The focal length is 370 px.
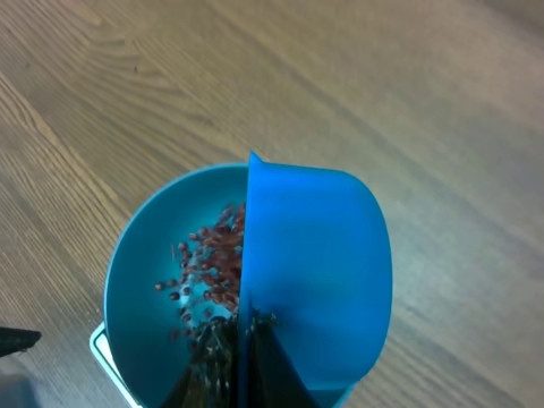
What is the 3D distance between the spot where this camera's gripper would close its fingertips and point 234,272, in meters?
0.180

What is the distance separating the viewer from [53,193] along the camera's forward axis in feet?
1.187

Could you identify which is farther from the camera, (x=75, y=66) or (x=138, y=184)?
(x=75, y=66)

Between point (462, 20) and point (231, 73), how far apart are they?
220 millimetres

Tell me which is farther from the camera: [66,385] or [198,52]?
[198,52]

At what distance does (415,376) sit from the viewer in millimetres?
294

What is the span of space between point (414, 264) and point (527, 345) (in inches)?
3.86

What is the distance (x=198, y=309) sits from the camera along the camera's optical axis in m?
0.277

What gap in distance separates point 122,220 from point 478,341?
0.322m

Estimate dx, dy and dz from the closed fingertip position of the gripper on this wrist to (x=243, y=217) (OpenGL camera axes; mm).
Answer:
(-16, 25, -183)

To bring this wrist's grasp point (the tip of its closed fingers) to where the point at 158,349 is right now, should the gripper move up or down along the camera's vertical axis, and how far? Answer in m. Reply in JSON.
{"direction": "down", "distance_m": 0.069}

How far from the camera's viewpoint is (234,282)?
0.886 feet

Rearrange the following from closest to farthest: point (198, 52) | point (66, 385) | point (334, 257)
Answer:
1. point (334, 257)
2. point (66, 385)
3. point (198, 52)

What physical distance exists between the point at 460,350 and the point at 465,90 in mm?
220

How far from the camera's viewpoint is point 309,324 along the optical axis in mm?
103

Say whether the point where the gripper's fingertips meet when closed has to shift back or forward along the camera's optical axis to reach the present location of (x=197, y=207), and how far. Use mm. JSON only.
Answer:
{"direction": "forward", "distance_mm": 177}

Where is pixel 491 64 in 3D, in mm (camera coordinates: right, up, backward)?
(194, 124, -336)

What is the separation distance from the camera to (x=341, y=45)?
1.169 feet

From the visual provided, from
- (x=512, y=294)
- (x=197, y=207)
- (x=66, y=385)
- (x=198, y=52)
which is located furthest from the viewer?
(x=198, y=52)

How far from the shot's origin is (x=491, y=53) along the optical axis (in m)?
0.338

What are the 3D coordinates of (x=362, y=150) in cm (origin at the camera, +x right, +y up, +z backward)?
(8.0, 4.8, -33.4)

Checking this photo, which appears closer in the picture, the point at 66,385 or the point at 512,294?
the point at 512,294

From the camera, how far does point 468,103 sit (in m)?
0.332

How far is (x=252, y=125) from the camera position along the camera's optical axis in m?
0.351

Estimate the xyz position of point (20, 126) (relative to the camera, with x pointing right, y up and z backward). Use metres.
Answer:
(-0.275, 0.085, -0.383)

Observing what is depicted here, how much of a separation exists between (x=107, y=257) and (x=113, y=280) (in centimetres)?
11.8

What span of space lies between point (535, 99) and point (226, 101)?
0.272 metres
